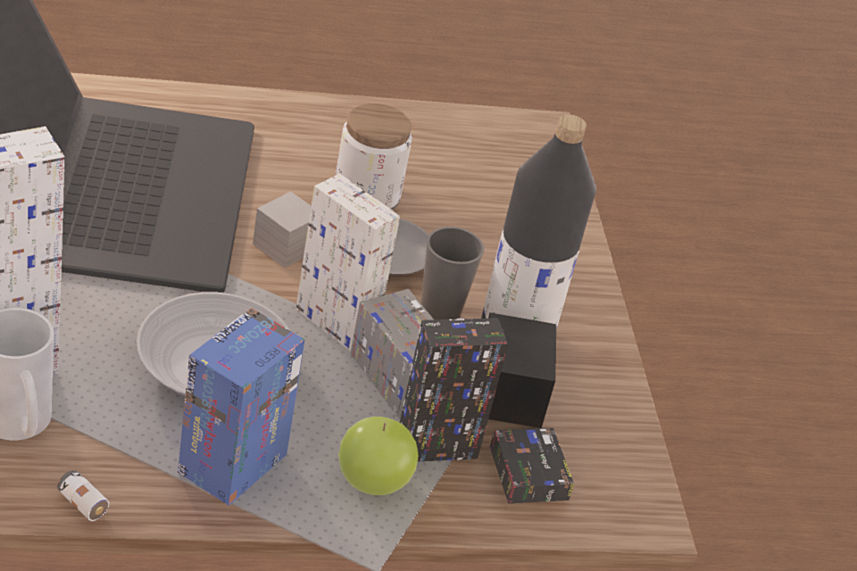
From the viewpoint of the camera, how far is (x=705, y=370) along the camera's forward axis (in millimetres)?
3244

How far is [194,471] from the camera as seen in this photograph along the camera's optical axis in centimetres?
167.1

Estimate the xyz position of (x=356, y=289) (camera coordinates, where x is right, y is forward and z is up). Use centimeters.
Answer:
(-7.9, 181.7, -0.4)

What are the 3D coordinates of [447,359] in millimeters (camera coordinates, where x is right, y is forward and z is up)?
(19, 1663, -75)

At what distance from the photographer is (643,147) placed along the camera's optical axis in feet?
12.49

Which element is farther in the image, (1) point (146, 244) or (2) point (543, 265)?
(1) point (146, 244)

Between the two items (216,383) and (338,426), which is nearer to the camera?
(216,383)

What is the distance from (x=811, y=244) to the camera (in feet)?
11.90

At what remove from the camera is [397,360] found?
1772 mm

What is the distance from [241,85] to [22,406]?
2.15 metres

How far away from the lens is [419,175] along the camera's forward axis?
215.3 centimetres

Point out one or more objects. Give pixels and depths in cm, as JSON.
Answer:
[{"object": "block", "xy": [282, 228], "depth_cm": 193.8}, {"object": "battery", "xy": [83, 495], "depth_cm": 161.7}]

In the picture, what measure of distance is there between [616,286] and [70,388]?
26.98 inches

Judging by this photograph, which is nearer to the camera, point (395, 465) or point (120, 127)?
point (395, 465)

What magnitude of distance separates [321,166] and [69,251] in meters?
0.38

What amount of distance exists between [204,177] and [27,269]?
435 millimetres

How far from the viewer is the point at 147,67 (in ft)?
12.22

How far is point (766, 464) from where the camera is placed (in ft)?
10.07
